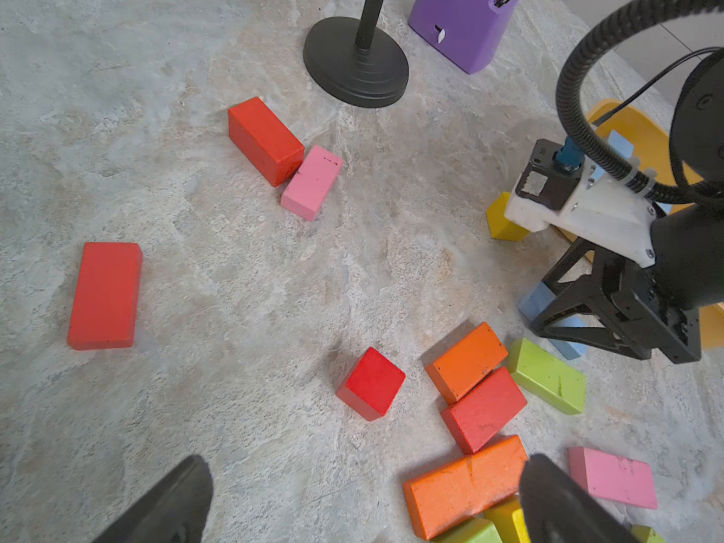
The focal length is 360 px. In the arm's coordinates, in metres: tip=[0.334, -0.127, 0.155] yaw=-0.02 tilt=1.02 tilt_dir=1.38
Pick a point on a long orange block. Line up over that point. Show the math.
Long orange block: pixel (471, 358)
Where the gripper would land: (304, 474)
Error right in the image ≈ 0.109 m
Error up in the image ≈ 0.067 m
Image right, in the arm's axes = (cos(yaw), sin(yaw)) = (cos(-0.02), sin(-0.02)) = (1.000, -0.020)
Image up, in the arm's axes = (-sin(yaw), cos(yaw)) = (0.020, 1.000)
Move = error right · image right + error up · image up = 0.109 · (1.000, -0.020) + 0.067 · (0.020, 1.000) = (0.110, 0.065) m
Goal = tip + move = (0.334, -0.127) + (0.110, 0.065) = (0.444, -0.062) m
Length of the move = √(0.110² + 0.065²) = 0.128 m
Lined up already (within 0.02 m)? 0.128 ≥ 0.02, so no
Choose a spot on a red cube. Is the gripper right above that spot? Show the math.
Red cube: pixel (370, 387)
Where the gripper would land: (304, 474)
Error right in the image ≈ 0.031 m
Error up in the image ≈ 0.042 m
Image right, in the arm's axes = (cos(yaw), sin(yaw)) = (cos(-0.02), sin(-0.02)) = (1.000, -0.020)
Image up, in the arm's axes = (-sin(yaw), cos(yaw)) = (0.020, 1.000)
Move = error right · image right + error up · image up = 0.031 · (1.000, -0.020) + 0.042 · (0.020, 1.000) = (0.032, 0.041) m
Goal = tip + move = (0.334, -0.127) + (0.032, 0.041) = (0.366, -0.086) m
Length of the move = √(0.032² + 0.041²) = 0.052 m
Lined up (within 0.02 m)? 0.052 ≥ 0.02, so no
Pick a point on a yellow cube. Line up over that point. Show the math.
Yellow cube: pixel (504, 514)
Where the gripper would land: (304, 474)
Error right in the image ≈ 0.115 m
Error up in the image ≈ -0.019 m
Image right, in the arm's axes = (cos(yaw), sin(yaw)) = (cos(-0.02), sin(-0.02)) = (1.000, -0.020)
Image up, in the arm's axes = (-sin(yaw), cos(yaw)) = (0.020, 1.000)
Move = error right · image right + error up · image up = 0.115 · (1.000, -0.020) + (-0.019) · (0.020, 1.000) = (0.115, -0.021) m
Goal = tip + move = (0.334, -0.127) + (0.115, -0.021) = (0.449, -0.148) m
Length of the move = √(0.115² + (-0.021)²) = 0.117 m
Lined up already (within 0.02 m)? 0.117 ≥ 0.02, so no
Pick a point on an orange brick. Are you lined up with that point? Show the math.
Orange brick: pixel (258, 132)
Where the gripper would land: (304, 474)
Error right in the image ≈ -0.057 m
Error up in the image ≈ 0.209 m
Image right, in the arm's axes = (cos(yaw), sin(yaw)) = (cos(-0.02), sin(-0.02)) = (1.000, -0.020)
Image up, in the arm's axes = (-sin(yaw), cos(yaw)) = (0.020, 1.000)
Move = error right · image right + error up · image up = -0.057 · (1.000, -0.020) + 0.209 · (0.020, 1.000) = (-0.053, 0.210) m
Goal = tip + move = (0.334, -0.127) + (-0.053, 0.210) = (0.281, 0.083) m
Length of the move = √((-0.053)² + 0.210²) = 0.217 m
Lined up (within 0.02 m)? 0.217 ≥ 0.02, so no
